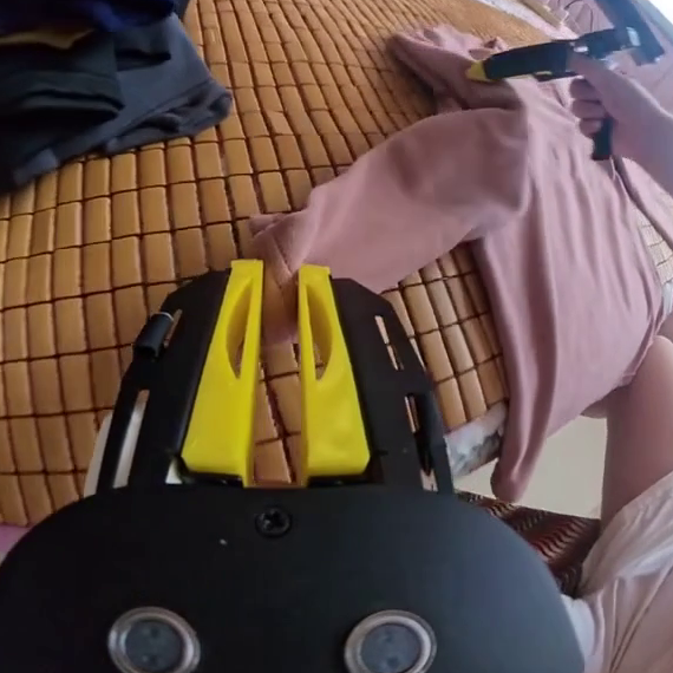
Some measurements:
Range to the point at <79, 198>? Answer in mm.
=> 204
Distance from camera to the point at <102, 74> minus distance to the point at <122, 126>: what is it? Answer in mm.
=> -50
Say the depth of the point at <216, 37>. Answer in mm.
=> 282
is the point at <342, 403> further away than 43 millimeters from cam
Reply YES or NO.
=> YES.
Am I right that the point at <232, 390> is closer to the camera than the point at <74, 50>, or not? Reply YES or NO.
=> YES.
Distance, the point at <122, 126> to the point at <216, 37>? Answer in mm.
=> 219
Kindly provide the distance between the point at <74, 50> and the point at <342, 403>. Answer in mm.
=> 275
